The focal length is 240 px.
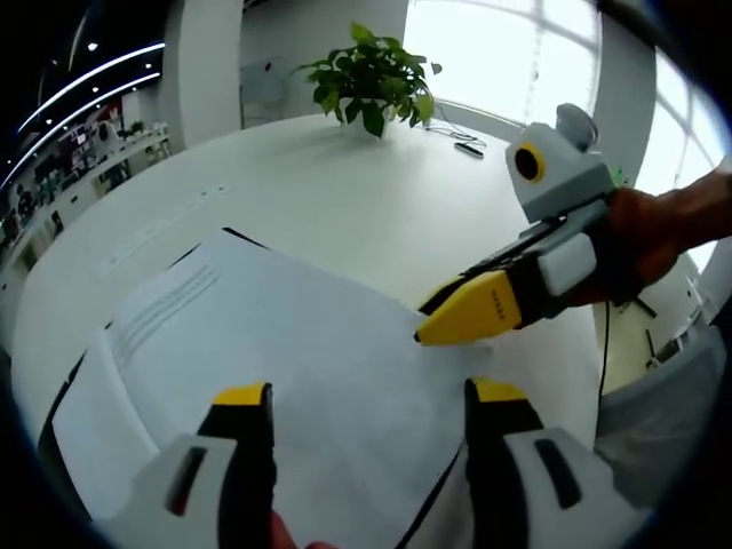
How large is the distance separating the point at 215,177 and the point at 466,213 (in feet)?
1.546

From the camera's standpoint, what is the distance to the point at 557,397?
0.457ft

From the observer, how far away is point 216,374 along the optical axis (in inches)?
5.15

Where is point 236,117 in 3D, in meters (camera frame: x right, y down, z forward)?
(-1.517, -1.799, 2.009)

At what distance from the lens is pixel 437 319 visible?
10.8cm

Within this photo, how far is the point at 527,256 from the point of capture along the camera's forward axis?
0.310 ft

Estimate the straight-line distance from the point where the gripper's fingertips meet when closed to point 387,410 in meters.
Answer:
0.026

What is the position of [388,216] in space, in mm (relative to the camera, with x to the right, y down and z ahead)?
(25, -75, 305)

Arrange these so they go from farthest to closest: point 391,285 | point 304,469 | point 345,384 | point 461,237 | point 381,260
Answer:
point 461,237 > point 381,260 > point 391,285 > point 345,384 > point 304,469

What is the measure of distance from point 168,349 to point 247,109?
3592 mm

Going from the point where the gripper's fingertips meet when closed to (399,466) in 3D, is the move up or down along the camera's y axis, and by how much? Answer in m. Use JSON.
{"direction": "down", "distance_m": 0.048}

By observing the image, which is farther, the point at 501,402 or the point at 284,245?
the point at 284,245

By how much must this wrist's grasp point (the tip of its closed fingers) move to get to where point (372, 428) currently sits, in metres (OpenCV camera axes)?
(-0.002, 0.030, 0.004)

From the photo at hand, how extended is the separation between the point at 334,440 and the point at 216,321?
126 mm

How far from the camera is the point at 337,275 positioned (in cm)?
22.1

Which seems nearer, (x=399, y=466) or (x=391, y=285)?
(x=399, y=466)

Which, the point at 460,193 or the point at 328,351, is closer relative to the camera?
the point at 328,351

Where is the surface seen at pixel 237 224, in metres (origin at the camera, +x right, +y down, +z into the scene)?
(-0.168, -0.064, 0.270)

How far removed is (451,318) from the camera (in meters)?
0.106

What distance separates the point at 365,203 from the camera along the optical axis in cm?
32.7

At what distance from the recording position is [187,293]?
0.579ft

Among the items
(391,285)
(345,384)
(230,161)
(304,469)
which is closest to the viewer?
(304,469)

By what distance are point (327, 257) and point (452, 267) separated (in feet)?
0.426

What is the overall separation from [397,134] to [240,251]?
0.728m

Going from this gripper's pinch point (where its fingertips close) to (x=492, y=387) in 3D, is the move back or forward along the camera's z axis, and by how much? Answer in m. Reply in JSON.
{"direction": "back", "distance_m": 0.025}

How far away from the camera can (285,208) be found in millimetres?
302

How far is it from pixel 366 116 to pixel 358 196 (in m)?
0.339
